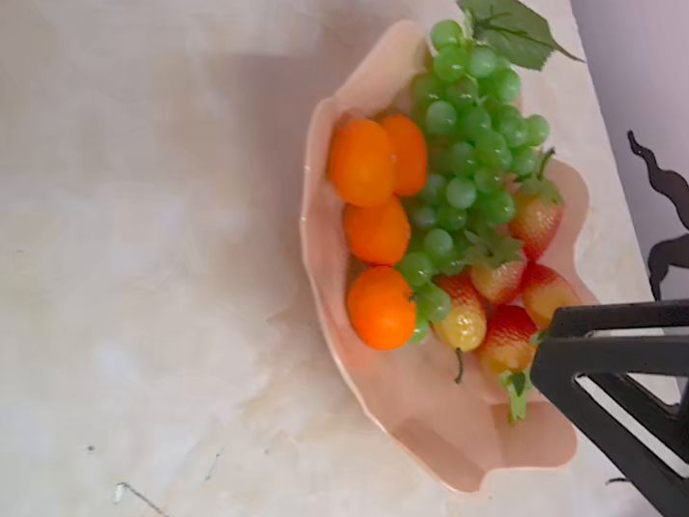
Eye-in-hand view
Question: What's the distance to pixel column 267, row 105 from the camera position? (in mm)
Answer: It's roughly 374 millimeters from the lens.

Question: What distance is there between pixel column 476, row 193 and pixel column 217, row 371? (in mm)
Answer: 179 millimeters or so.

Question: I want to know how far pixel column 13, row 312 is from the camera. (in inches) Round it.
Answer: Maybe 11 inches.

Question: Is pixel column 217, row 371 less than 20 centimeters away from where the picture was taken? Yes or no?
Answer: No

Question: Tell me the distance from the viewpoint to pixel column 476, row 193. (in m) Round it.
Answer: Roughly 0.39 meters.

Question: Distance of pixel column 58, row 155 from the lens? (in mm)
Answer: 296 millimeters or so.

